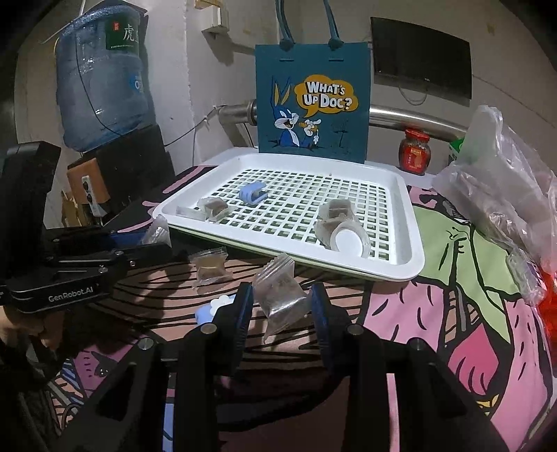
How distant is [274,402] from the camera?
0.108m

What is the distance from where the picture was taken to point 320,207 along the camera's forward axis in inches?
10.65

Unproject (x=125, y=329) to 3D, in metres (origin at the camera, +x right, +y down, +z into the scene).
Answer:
(-0.144, 0.090, 0.146)

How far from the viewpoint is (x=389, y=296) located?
0.171m

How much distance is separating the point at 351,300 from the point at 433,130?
50.9cm

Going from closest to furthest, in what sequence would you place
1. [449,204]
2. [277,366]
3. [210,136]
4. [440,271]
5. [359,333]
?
1. [359,333]
2. [277,366]
3. [440,271]
4. [449,204]
5. [210,136]

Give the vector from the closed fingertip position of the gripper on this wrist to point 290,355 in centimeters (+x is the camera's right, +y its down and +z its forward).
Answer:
(0.7, 5.2, 0.8)

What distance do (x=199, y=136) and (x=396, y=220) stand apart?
521 millimetres

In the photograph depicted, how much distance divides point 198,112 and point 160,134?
4.75 inches

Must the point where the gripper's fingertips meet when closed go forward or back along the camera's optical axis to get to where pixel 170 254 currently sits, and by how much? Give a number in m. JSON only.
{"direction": "forward", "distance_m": 0.034}

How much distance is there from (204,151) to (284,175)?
31.5 cm

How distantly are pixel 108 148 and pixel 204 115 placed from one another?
279 millimetres

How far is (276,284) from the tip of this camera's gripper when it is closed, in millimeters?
7

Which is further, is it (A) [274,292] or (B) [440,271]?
(B) [440,271]

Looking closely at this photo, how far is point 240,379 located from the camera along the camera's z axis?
0.400 feet

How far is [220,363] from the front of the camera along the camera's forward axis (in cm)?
6.3

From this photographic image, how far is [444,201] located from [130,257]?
455 millimetres

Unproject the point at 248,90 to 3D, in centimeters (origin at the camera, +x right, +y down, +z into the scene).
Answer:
(-12.0, -53.4, 66.2)

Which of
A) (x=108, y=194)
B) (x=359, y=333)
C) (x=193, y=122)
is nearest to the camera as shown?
(x=359, y=333)

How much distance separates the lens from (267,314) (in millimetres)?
127

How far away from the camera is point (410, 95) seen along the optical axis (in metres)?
1.054

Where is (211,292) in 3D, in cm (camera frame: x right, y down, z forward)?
(-6.4, 5.5, 18.8)

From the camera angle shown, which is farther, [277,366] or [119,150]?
[119,150]

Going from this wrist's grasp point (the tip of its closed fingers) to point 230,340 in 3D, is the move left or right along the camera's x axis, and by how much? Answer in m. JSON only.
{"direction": "left", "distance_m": 0.020}

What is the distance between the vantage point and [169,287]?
0.191 meters

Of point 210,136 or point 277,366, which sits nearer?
point 277,366

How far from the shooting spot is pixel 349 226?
0.671ft
